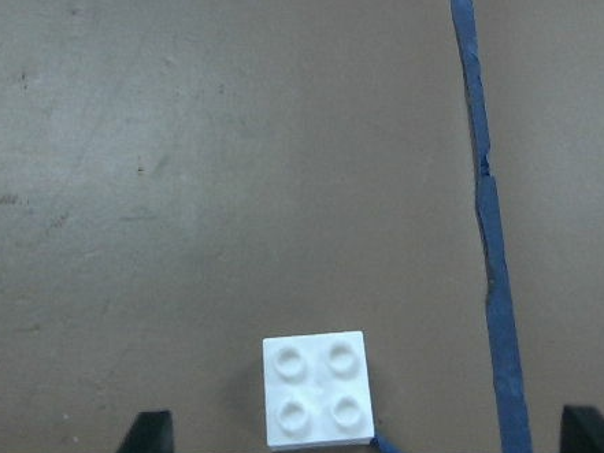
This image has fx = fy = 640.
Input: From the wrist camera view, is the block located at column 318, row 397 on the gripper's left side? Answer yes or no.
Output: yes
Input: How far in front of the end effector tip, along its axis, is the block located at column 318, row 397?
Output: 2.9 cm
